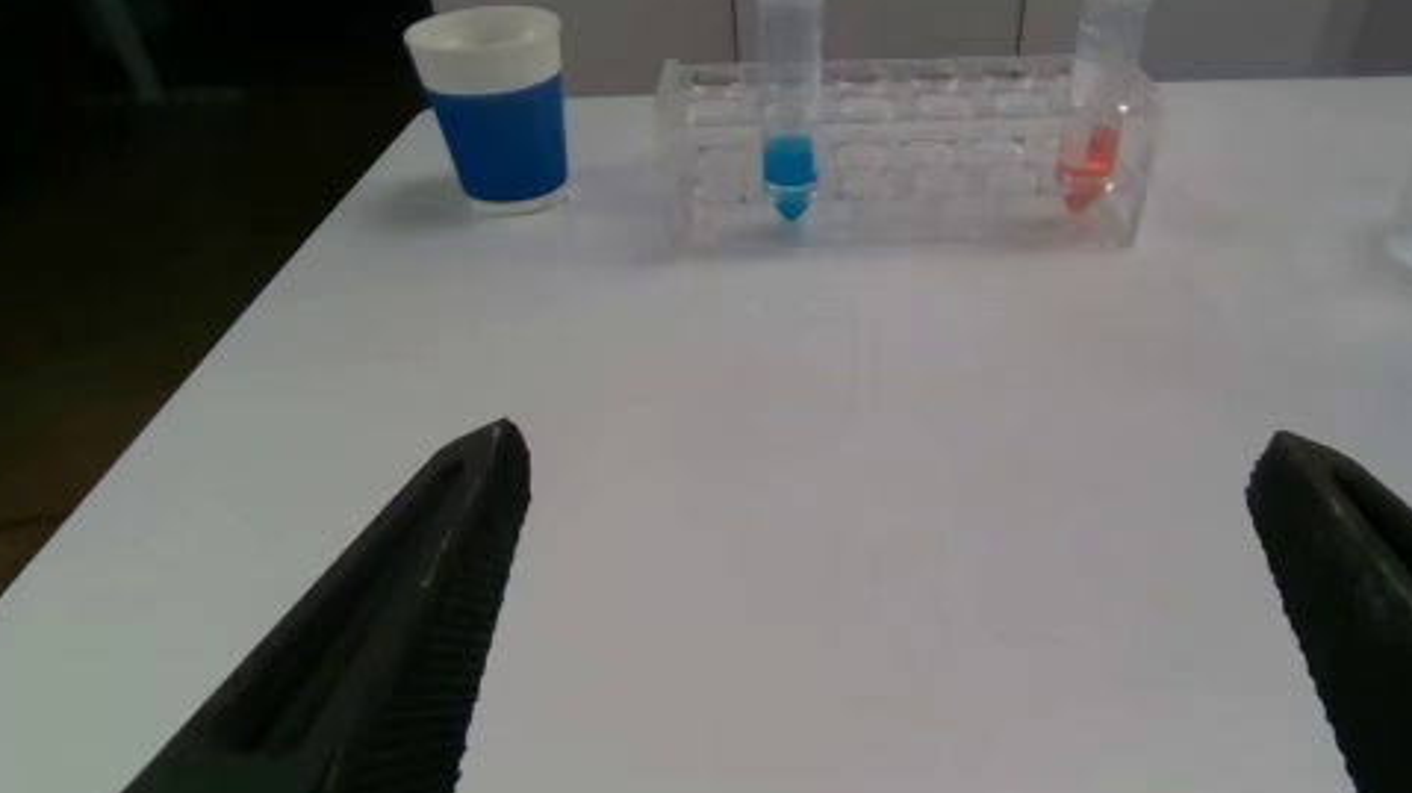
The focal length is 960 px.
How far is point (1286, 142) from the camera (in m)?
0.575
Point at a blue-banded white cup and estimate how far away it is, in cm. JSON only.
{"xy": [484, 51], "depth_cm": 45.9}
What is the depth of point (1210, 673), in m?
0.279
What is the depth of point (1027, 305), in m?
0.440
